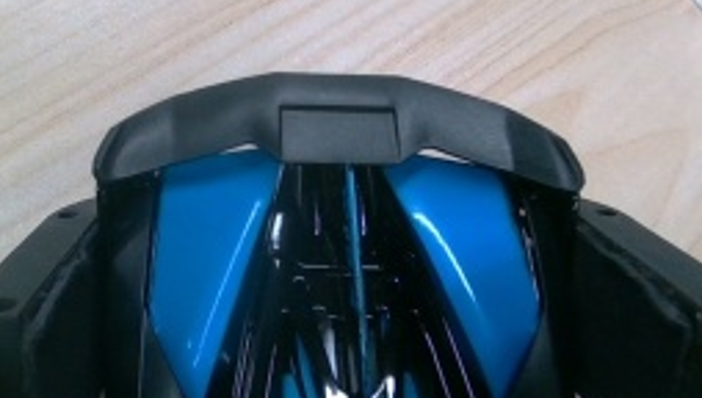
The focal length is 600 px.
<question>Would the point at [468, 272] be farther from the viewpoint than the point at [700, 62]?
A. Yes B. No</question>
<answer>B</answer>
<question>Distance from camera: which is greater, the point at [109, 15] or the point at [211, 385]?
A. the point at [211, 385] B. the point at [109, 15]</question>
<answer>B</answer>
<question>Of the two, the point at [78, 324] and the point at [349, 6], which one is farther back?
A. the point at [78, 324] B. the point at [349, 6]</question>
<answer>B</answer>
